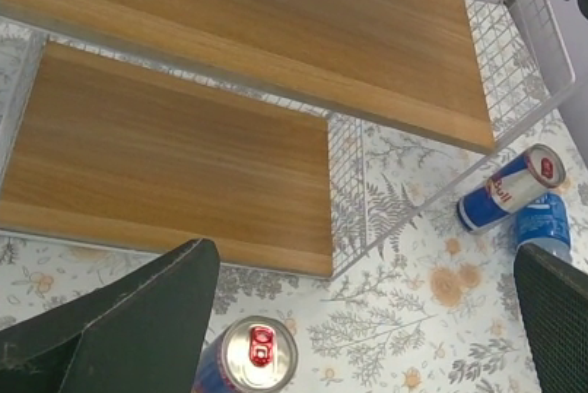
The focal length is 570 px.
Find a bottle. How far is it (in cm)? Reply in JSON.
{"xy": [542, 224], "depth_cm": 69.1}
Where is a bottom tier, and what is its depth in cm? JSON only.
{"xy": [130, 157], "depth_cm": 51.0}
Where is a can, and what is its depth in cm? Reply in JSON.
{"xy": [247, 365], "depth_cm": 35.3}
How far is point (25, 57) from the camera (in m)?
0.502
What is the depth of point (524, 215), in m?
0.713
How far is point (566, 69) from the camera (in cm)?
34.8
